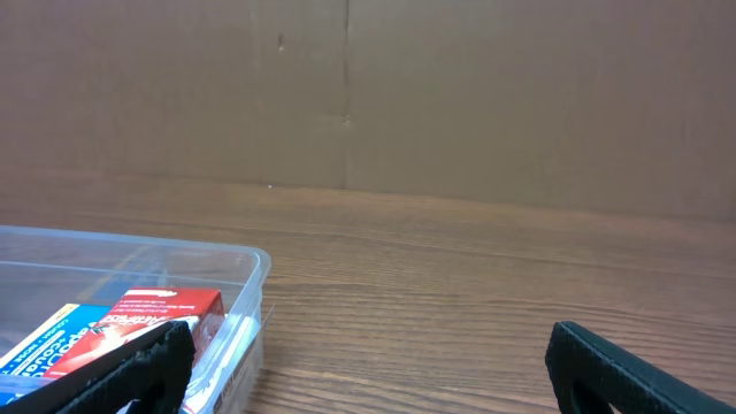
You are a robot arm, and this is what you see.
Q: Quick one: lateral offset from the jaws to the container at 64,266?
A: 25 centimetres left
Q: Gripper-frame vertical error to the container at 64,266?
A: 10 centimetres down
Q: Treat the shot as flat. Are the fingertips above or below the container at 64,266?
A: below
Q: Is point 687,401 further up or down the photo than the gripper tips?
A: down
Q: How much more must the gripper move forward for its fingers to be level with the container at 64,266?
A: 19 centimetres
